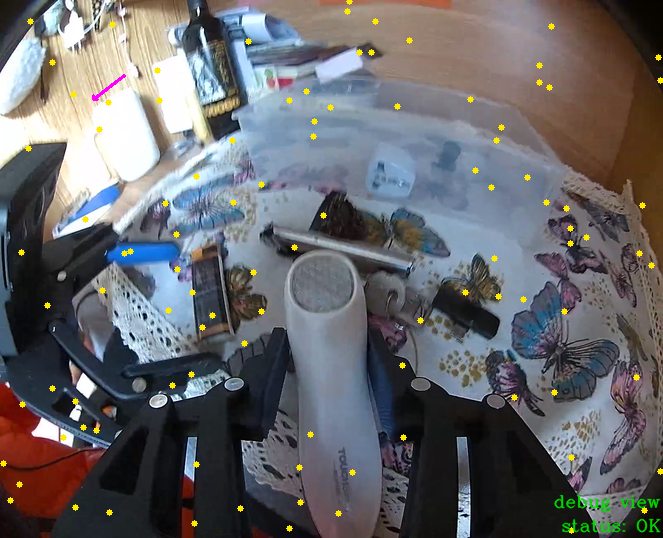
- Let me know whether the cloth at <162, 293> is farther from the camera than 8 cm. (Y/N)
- Y
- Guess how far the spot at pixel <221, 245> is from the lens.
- Looks like 18.5 cm.
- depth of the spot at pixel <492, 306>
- It's 13.4 cm away.
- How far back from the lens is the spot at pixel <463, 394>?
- I'd say 10.6 cm.
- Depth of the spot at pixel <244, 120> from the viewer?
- 17.2 cm from the camera.
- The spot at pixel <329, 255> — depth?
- It's 12.3 cm away.
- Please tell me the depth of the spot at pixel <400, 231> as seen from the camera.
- About 17.5 cm.
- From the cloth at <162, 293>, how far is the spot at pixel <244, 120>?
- Approximately 14.9 cm.
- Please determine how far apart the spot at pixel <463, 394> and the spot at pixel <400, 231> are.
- Roughly 11.6 cm in a straight line.
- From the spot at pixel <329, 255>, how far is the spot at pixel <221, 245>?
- Somewhere around 10.3 cm.
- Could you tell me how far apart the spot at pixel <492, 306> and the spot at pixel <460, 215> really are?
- Around 7.8 cm, point to point.
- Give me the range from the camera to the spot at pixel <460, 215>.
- The spot at pixel <460, 215> sits about 17.5 cm away.
